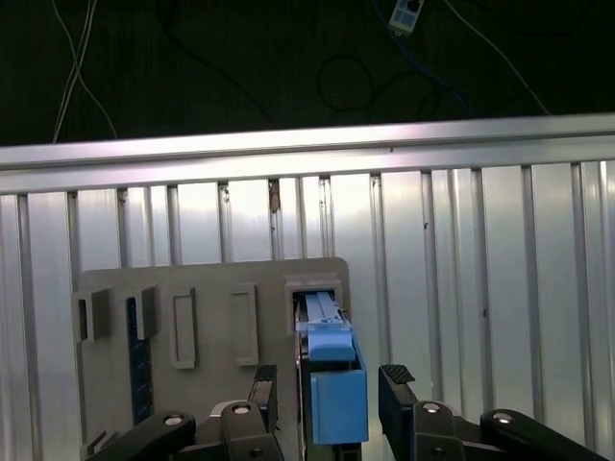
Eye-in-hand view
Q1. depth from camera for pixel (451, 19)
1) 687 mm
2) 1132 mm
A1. 2) 1132 mm

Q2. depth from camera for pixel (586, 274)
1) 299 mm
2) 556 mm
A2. 1) 299 mm

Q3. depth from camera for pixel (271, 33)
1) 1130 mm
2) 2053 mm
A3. 1) 1130 mm

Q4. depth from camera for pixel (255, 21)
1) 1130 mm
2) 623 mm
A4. 1) 1130 mm

